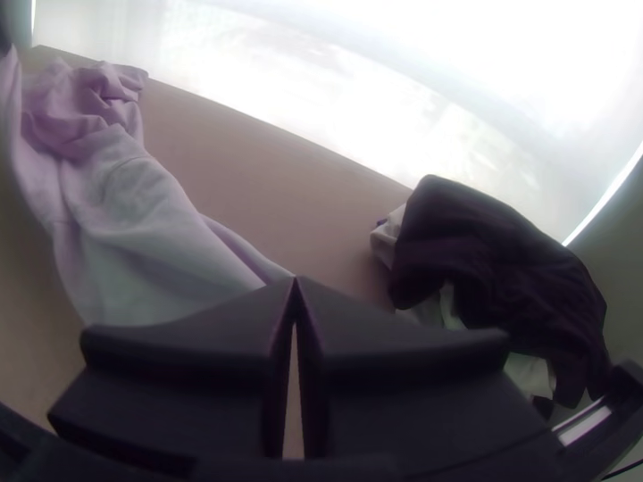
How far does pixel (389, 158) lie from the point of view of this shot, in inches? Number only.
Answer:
25.5
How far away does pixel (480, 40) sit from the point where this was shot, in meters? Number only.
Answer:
0.420
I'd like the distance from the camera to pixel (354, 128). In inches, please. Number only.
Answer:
24.5
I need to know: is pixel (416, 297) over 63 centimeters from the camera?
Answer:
No
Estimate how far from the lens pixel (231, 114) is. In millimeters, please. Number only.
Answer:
464
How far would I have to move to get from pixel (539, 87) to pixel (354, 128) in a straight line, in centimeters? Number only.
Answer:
41.6
